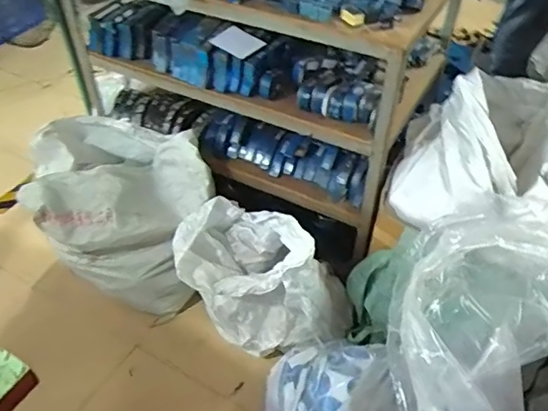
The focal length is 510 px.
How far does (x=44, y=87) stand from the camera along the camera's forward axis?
2.192 m

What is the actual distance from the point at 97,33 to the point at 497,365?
4.668 feet

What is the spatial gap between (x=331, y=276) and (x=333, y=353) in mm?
394

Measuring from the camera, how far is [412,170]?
137.7cm

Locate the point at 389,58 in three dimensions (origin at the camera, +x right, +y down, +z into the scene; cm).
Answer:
(27.9, -35.5, 123.1)

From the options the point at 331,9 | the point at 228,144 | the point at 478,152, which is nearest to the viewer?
the point at 331,9

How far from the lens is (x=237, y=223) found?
1.584 metres

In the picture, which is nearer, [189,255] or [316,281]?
[316,281]

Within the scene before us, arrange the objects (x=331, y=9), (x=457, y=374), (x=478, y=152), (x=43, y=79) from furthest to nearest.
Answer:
(x=43, y=79), (x=478, y=152), (x=331, y=9), (x=457, y=374)

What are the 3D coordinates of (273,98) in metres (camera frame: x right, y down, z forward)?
(-0.001, -0.308, 1.468)

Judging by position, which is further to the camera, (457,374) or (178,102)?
(178,102)

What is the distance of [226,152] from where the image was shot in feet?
5.571

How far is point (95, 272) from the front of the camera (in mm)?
1591

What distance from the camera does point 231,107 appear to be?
1.562 m

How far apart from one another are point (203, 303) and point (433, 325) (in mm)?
1210

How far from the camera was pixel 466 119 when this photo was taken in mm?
1354

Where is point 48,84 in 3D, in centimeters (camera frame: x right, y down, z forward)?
(-97.0, -52.1, 219.1)

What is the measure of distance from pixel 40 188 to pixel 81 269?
297mm

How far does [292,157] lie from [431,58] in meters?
0.546

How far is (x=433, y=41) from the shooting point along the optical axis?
160.9 cm

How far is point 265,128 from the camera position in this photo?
166.8 cm

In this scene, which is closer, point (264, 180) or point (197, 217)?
point (197, 217)

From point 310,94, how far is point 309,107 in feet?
0.149
